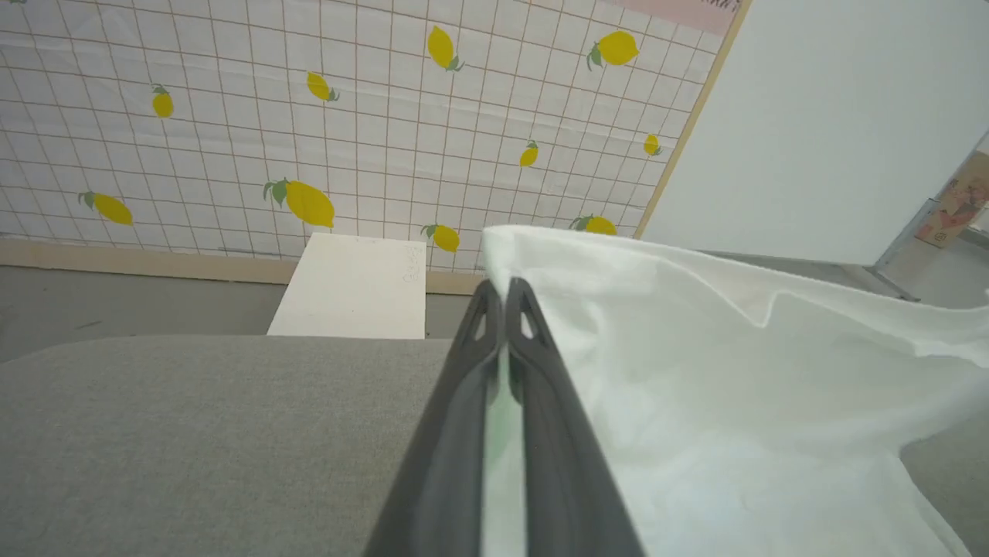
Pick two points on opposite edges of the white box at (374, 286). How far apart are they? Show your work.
Physical size ≈ 22.6 cm
Edge pixels: (289, 283), (425, 288)
Apparent size = √((425 - 289)² + (288 - 283)²) = 136 px
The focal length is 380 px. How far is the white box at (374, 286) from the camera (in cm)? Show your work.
Depth = focal length × physical size / apparent size = 380 × 22.6 / 136 = 63.1 cm
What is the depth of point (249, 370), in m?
0.250
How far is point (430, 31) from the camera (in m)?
0.571
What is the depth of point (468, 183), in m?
0.732
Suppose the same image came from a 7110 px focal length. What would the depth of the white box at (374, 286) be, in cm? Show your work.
Depth = focal length × physical size / apparent size = 7110 × 22.6 / 136 = 1181.5 cm
